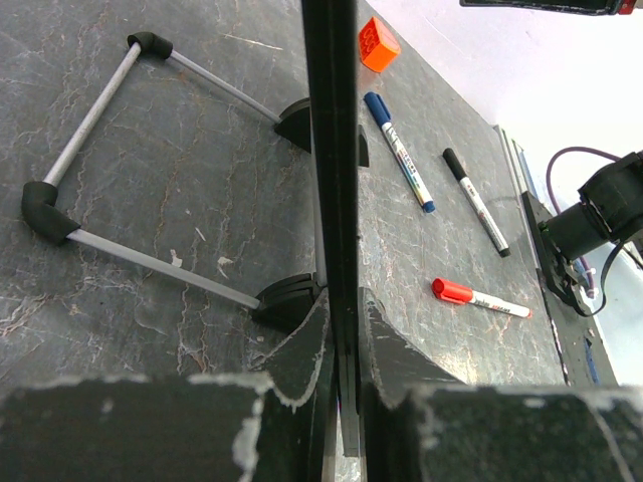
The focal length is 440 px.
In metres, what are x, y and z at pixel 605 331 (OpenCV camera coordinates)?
(0.369, 0.118, 0.536)

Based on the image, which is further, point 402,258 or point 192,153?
point 402,258

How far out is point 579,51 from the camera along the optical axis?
2.217ft

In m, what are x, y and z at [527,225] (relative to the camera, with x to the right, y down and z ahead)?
(0.283, -0.022, 0.574)

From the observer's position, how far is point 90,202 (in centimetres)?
19.0

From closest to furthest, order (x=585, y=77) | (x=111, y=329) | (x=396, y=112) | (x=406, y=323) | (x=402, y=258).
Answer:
(x=111, y=329) → (x=406, y=323) → (x=402, y=258) → (x=396, y=112) → (x=585, y=77)

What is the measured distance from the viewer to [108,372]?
159 mm

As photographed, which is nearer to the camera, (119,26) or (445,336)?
(119,26)

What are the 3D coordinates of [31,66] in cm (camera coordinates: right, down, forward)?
(-13.2, -8.0, 20.8)

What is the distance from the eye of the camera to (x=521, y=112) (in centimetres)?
76.2

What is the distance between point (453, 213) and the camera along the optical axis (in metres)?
0.43

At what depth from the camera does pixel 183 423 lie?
36 mm

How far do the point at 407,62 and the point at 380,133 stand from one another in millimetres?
257

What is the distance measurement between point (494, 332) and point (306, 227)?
0.19 m

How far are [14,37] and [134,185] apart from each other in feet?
0.29

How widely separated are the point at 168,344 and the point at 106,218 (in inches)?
2.38

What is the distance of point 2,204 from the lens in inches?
6.59

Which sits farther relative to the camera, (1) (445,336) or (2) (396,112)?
(2) (396,112)

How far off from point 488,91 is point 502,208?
308mm

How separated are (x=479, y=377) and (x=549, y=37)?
2.018ft

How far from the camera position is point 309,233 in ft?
0.89

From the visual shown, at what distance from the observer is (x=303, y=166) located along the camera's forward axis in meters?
0.30

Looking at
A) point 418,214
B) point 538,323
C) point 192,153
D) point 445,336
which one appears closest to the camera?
point 192,153
